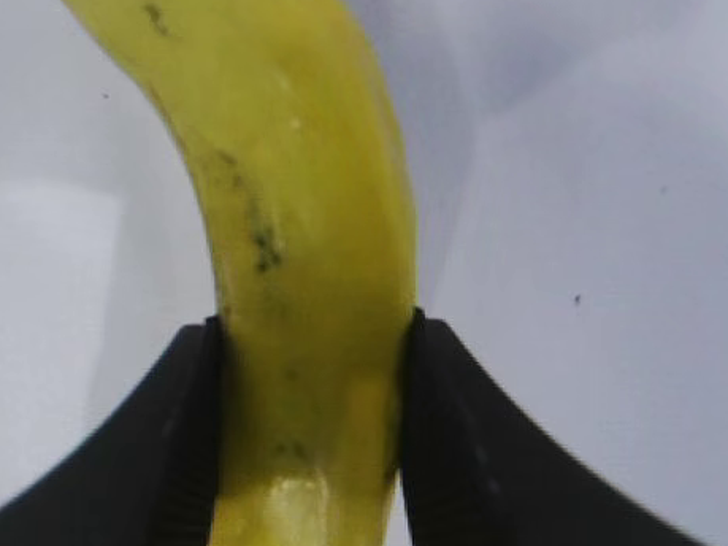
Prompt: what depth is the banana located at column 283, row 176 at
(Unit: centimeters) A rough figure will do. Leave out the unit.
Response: 10

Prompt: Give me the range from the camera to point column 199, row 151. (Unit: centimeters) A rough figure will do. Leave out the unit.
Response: 11

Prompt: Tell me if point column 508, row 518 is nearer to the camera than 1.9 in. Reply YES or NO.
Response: NO

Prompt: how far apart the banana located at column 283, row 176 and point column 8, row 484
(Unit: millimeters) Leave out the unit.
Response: 113

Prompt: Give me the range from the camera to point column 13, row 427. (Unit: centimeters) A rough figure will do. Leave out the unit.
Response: 17

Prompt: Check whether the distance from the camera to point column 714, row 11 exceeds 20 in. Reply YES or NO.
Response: NO

